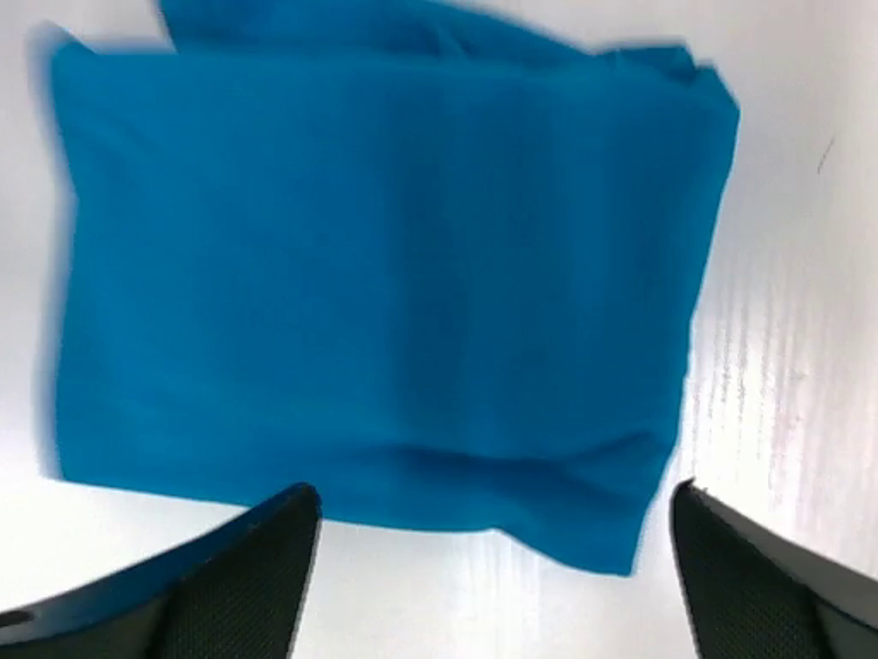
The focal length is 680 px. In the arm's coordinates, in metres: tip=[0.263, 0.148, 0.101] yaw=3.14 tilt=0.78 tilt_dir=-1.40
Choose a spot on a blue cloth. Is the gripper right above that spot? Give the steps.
Blue cloth: at (388, 241)
Going straight down, the gripper lands at: (532, 431)
Offset right in the image ≈ -0.044 m
Offset up in the image ≈ 0.061 m
Image right, in the arm's axes = (cos(yaw), sin(yaw)) = (cos(3.14), sin(3.14)) = (-1.000, 0.002)
Image up, in the arm's axes = (-sin(yaw), cos(yaw)) = (-0.002, -1.000)
Move = offset right × image right + offset up × image up = -0.044 × (-1.000, 0.002) + 0.061 × (-0.002, -1.000) = (0.044, -0.061) m
Target = tip + move = (0.263, 0.148) + (0.044, -0.061) = (0.307, 0.087) m
Distance to move = √(0.044² + (-0.061)²) = 0.075 m
Lined up (within 0.02 m)? 0.075 ≥ 0.02, so no
